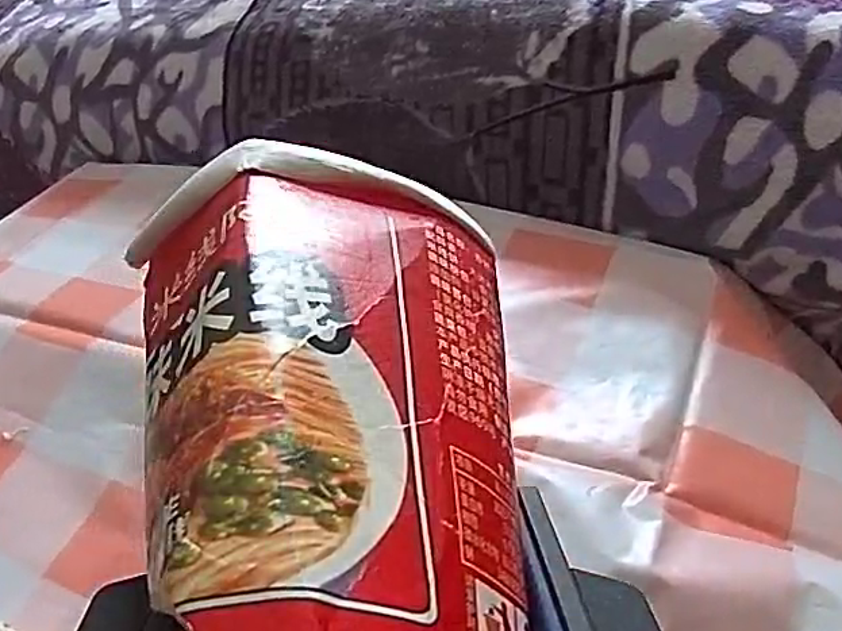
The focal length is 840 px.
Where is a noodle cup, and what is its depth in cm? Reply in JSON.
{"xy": [331, 461], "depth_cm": 8.9}
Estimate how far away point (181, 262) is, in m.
0.12
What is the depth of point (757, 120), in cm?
41.0
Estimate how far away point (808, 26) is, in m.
0.40
